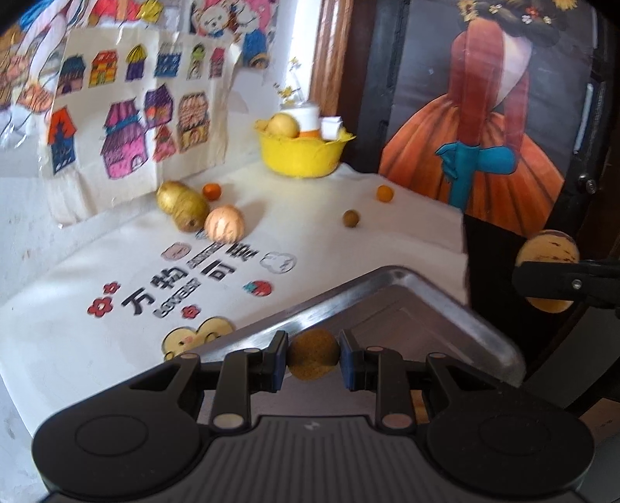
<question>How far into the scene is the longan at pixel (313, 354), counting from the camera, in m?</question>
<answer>Approx. 0.13 m.</answer>
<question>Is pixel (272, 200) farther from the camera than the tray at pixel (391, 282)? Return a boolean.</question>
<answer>True</answer>
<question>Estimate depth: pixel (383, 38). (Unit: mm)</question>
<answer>Approx. 620 mm.</answer>
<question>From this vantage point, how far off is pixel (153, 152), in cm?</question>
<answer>Approx. 36 cm.</answer>
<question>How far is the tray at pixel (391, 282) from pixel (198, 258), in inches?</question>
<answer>Approx. 9 in.</answer>
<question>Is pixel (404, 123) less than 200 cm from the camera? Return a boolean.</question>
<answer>True</answer>
